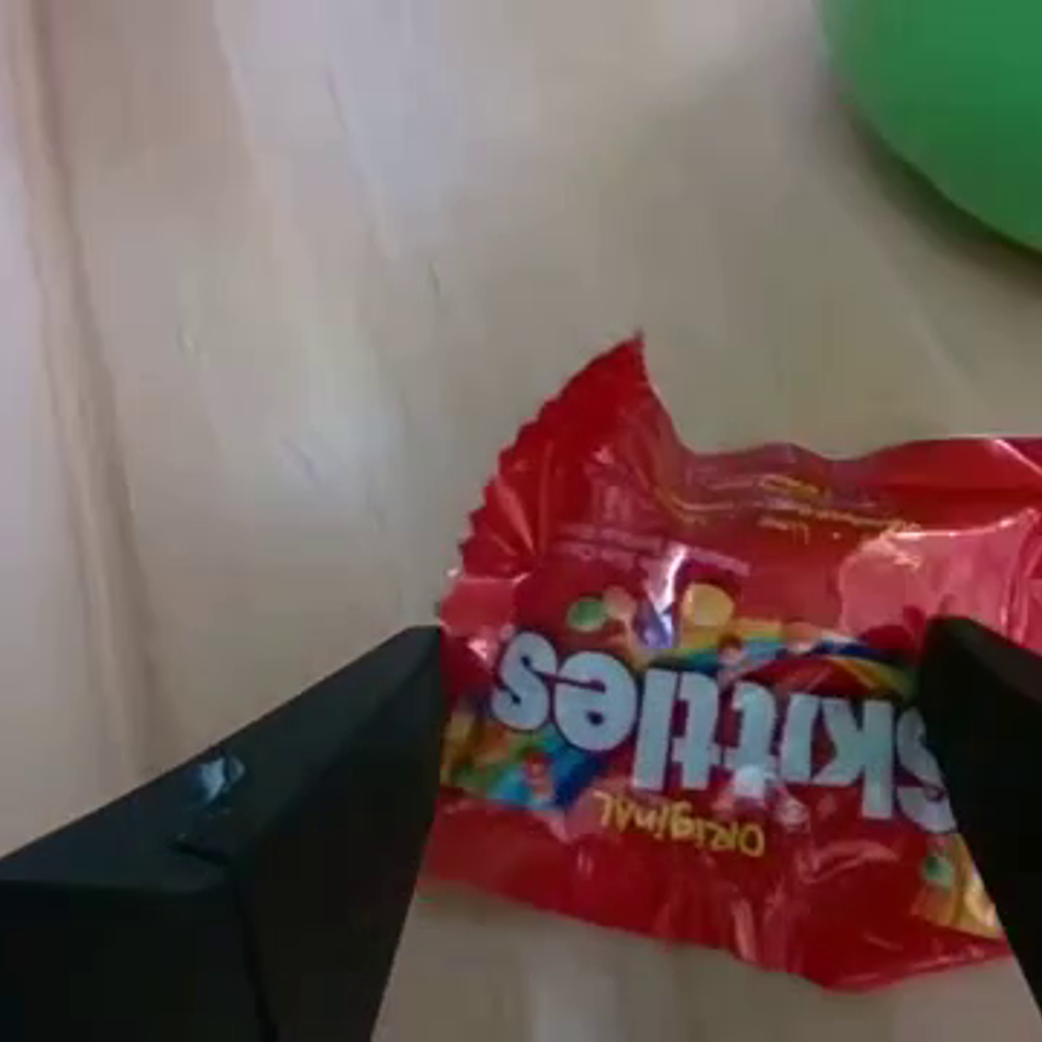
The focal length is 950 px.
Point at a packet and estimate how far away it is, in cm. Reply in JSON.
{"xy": [693, 797], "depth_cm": 9.7}
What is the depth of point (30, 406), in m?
0.144
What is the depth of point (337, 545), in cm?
13.0
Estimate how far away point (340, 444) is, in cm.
13.8
